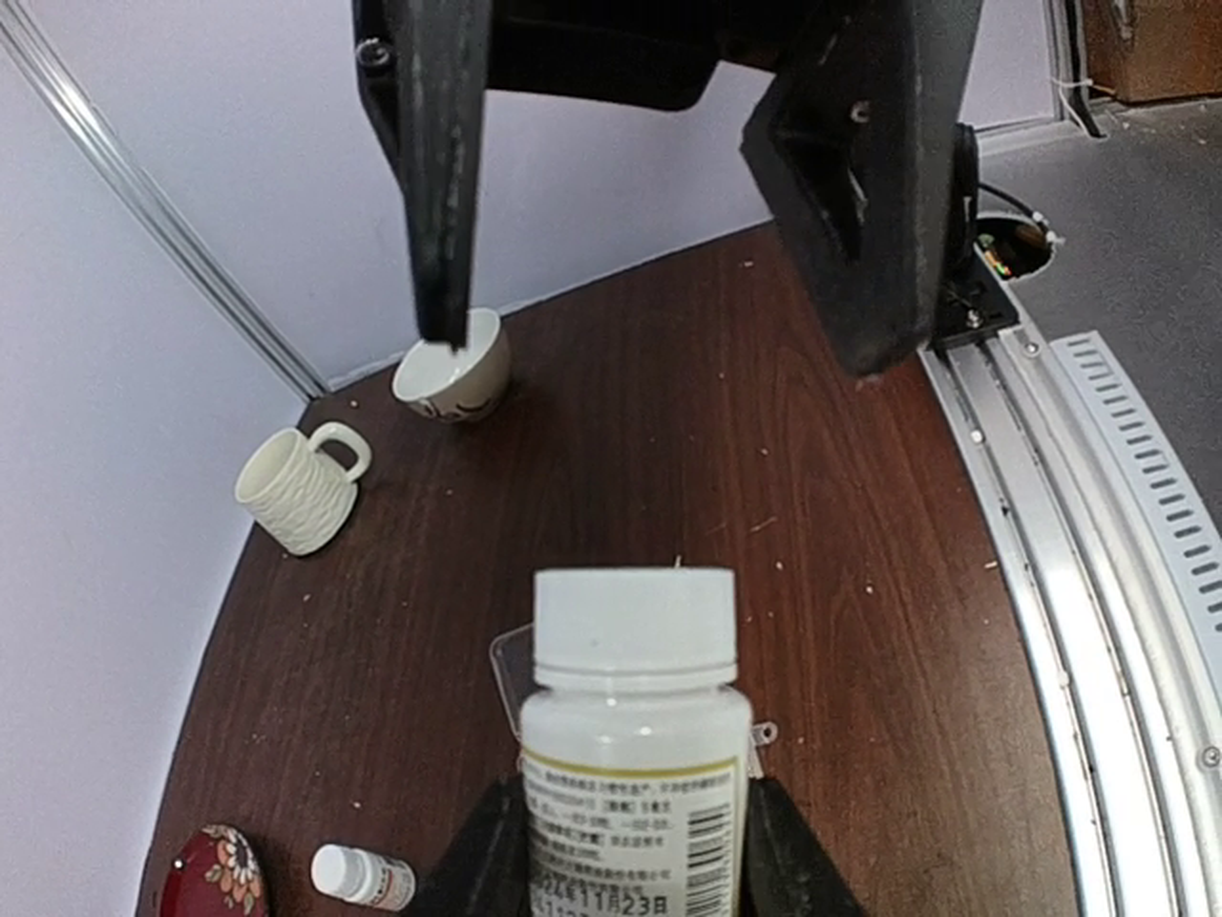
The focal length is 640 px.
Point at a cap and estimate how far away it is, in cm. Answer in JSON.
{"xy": [652, 625], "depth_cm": 7.7}
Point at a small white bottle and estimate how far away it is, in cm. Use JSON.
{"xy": [358, 877], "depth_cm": 28.4}
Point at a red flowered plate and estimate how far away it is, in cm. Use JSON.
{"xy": [214, 879], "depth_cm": 36.3}
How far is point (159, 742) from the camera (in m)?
0.49
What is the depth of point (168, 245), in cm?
64.3
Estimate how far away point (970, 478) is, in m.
0.34
